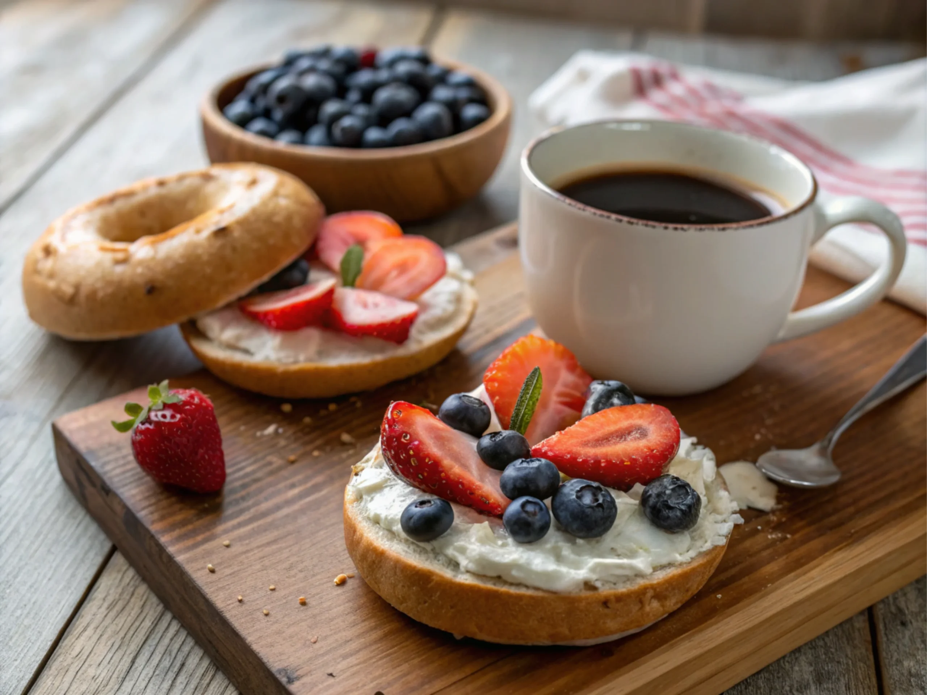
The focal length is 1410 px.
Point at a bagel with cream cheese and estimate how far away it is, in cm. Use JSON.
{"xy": [167, 249], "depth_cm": 46.6}
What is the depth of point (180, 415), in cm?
41.4
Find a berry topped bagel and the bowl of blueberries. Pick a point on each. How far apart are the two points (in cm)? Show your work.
Berry topped bagel: pixel (527, 513), depth ≈ 36.8 cm
Bowl of blueberries: pixel (364, 126), depth ≈ 56.9 cm
Difference in the image plane ≈ 14.4 cm
Depth difference = 56.9 − 36.8 = 20.1 cm
Total distance = √(difference in the image plane² + depth difference²) = √(14.4² + 20.1²) = 24.7 cm
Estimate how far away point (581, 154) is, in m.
0.486
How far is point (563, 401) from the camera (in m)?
0.417
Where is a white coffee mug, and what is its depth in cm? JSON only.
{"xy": [679, 268], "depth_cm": 43.0}
